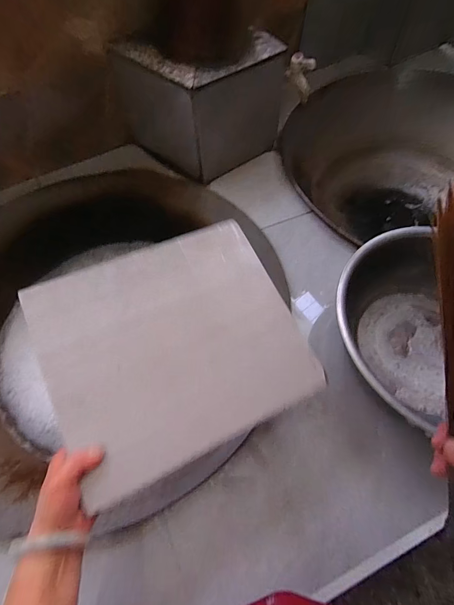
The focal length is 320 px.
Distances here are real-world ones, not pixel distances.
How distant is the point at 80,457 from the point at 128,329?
0.151 m

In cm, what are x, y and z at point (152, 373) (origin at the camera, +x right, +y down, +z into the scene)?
(-9.4, 8.9, 40.1)

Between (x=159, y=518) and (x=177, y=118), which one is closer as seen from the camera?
(x=159, y=518)

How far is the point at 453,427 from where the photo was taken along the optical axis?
0.960 feet

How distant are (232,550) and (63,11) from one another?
100.6 centimetres

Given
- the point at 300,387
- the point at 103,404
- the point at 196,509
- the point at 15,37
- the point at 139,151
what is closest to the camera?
the point at 103,404

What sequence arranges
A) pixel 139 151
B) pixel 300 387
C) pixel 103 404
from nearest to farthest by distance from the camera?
pixel 103 404
pixel 300 387
pixel 139 151

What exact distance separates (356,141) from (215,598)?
1376 mm

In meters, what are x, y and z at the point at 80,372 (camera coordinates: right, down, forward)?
(-0.174, 0.083, 0.376)

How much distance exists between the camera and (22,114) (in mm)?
716

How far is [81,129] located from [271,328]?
2.481 ft

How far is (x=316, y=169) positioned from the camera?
1.040 m

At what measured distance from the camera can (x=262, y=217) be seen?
2.402 feet

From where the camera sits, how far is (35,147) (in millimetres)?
790

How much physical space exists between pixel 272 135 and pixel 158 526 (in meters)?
0.907

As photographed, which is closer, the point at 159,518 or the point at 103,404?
the point at 103,404

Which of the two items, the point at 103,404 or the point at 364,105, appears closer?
the point at 103,404

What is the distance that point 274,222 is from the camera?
728 millimetres

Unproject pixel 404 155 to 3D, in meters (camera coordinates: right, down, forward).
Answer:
(0.633, -0.524, 1.130)

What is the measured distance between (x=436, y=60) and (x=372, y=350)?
137.4 centimetres

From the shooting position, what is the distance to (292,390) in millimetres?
407

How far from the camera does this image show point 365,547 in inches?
17.45

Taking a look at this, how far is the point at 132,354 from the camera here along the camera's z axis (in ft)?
1.314
